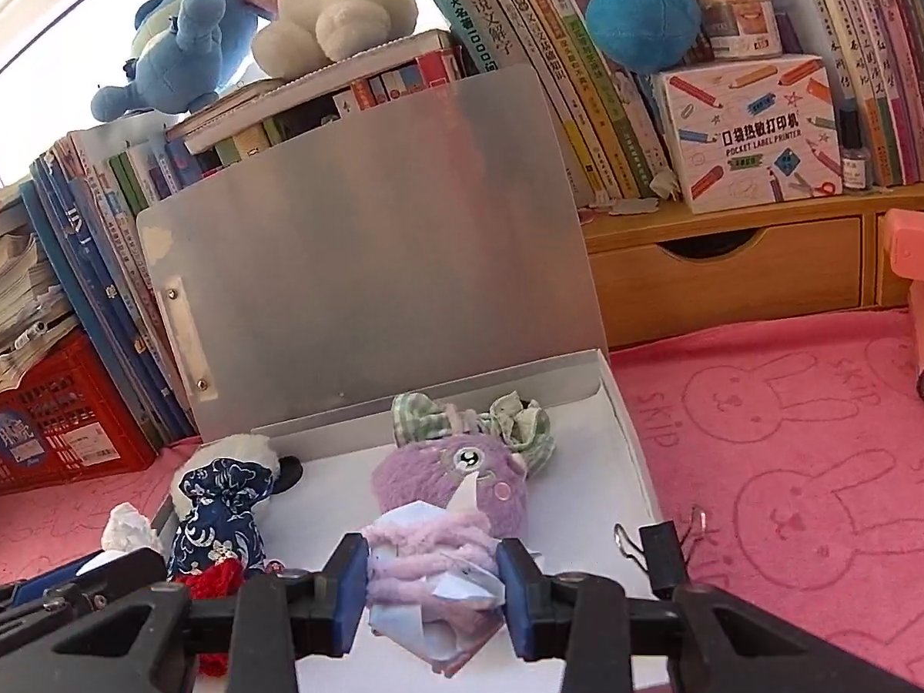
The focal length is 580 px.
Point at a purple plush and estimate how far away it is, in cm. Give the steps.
Location: (422, 472)
Edges: (383, 461), (526, 494)
Size in pixels = sqrt((526 - 383)^2 + (494 - 461)^2) = 147 px
Physical size: about 7.2 cm
Depth = focal length * physical size / size in pixels = 580 * 7.2 / 147 = 28.4 cm
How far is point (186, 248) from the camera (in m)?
0.391
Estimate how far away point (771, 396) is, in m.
0.303
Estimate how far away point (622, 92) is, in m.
0.345
